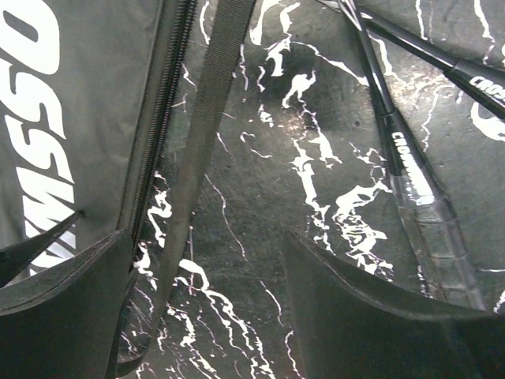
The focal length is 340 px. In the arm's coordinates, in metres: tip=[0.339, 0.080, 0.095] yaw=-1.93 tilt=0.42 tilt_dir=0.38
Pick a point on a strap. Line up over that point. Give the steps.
Strap: at (230, 19)
Where the gripper would land: (244, 159)
Gap right in the picture ~ -0.012 m
Gap up in the picture ~ 0.080 m
Picture right, in the arm's axes = (cos(yaw), sin(yaw)) = (cos(-1.93), sin(-1.93)) = (-0.352, -0.936)
Picture up, in the arm's axes = (-sin(yaw), cos(yaw)) = (0.936, -0.352)
Move = gap right * picture right + gap up * picture up = -0.012 * (-0.352, -0.936) + 0.080 * (0.936, -0.352) = (0.079, -0.017) m
New position = tip + move = (0.339, 0.080) + (0.079, -0.017) = (0.418, 0.063) m
Distance to move = sqrt(0.079**2 + (-0.017)**2) = 0.081 m
Already lined up (within 0.02 m)? 0.081 >= 0.02, so no
